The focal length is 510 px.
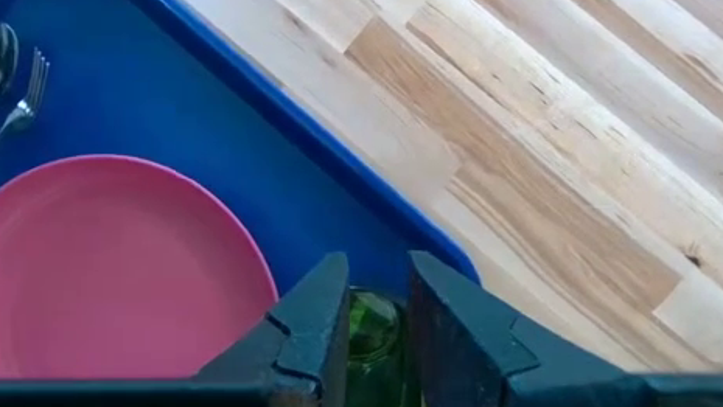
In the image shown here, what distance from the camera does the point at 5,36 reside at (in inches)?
13.94

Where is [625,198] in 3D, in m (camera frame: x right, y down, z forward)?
(0.187, -0.004, 0.367)

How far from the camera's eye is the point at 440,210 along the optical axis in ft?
1.212

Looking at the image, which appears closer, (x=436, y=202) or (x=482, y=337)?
(x=482, y=337)

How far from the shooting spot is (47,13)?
367 millimetres

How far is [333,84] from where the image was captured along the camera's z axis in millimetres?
368

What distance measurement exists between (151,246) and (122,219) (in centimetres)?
2.9

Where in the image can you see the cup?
[372, 358]

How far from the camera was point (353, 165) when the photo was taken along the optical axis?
1.157ft

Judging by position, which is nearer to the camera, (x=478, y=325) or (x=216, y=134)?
(x=478, y=325)

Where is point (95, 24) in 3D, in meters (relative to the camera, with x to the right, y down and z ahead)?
(-0.202, -0.137, 0.367)

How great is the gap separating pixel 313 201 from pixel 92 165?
15.6 cm

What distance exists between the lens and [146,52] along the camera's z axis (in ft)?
1.204

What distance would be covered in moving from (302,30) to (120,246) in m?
0.209

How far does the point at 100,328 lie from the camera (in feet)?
1.206

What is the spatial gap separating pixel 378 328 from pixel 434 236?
7.7cm

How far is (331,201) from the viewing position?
369 millimetres
